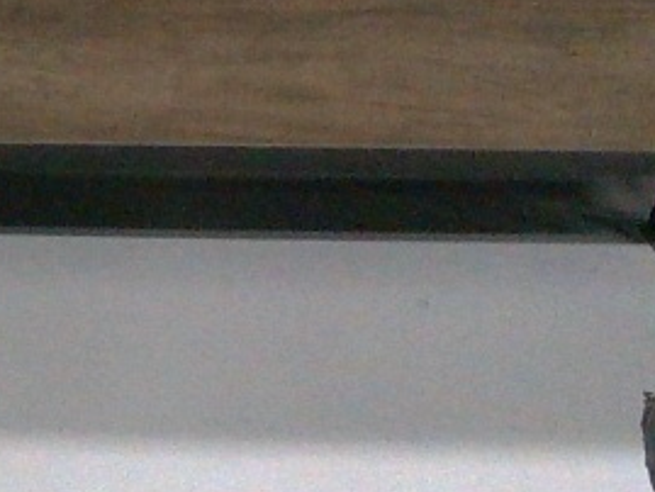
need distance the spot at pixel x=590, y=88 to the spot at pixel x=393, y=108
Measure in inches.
7.5
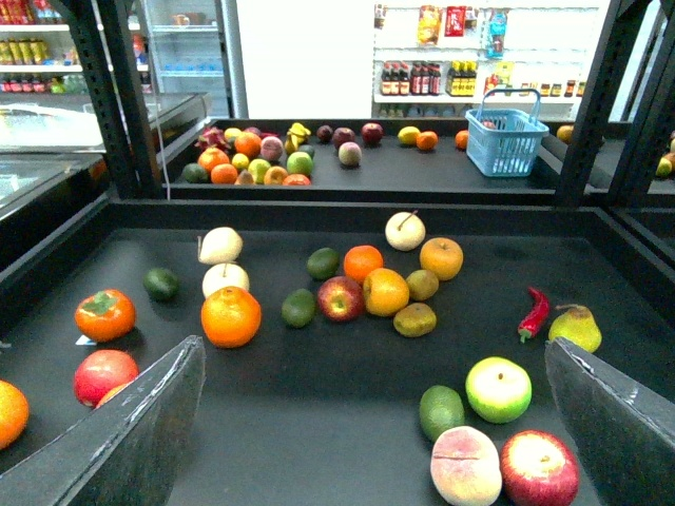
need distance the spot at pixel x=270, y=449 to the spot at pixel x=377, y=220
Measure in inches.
24.4
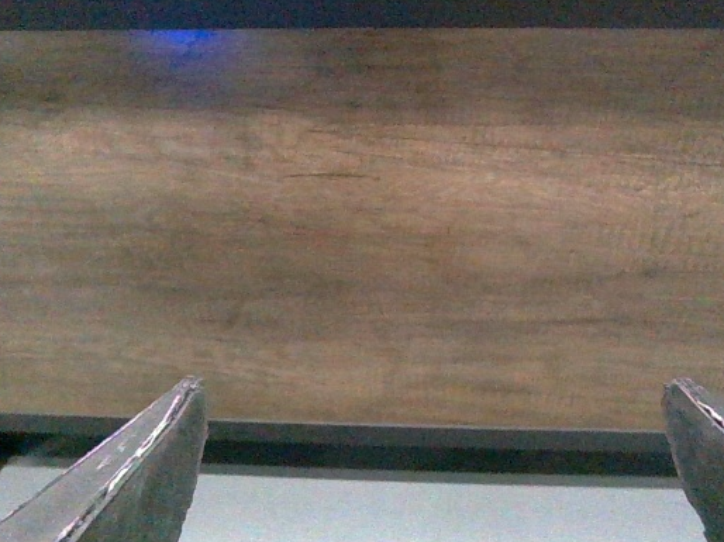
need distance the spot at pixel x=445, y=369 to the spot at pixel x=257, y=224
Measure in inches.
9.5
